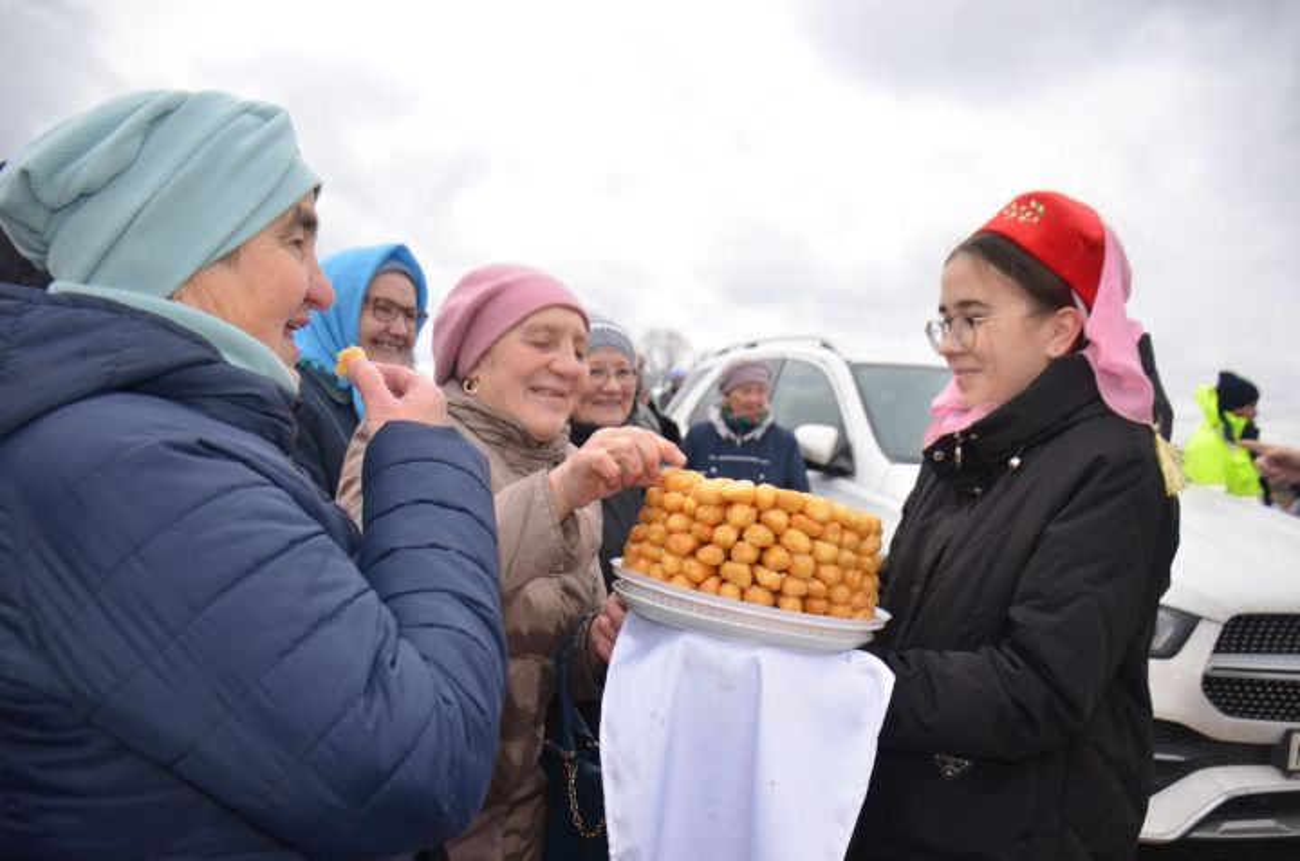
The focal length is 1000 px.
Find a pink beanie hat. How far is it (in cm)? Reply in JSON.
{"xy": [490, 313], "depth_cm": 127.9}
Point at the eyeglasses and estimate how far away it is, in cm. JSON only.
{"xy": [965, 329], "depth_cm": 117.6}
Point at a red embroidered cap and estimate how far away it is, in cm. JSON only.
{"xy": [1057, 237], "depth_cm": 112.5}
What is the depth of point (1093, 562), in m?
0.98
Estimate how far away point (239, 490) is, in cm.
64.2
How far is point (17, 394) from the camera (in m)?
0.62
